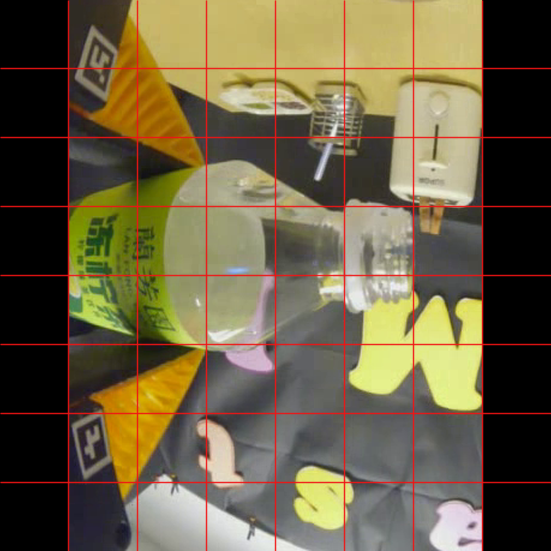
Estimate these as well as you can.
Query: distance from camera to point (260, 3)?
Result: Approx. 396mm.
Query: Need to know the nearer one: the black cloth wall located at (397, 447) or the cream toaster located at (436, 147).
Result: The cream toaster.
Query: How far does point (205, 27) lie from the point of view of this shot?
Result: Approx. 475mm.
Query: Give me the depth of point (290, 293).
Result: Approx. 110mm.
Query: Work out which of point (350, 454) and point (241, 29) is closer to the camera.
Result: Point (241, 29).
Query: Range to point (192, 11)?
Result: Approx. 424mm.
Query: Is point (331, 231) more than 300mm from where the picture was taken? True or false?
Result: False.
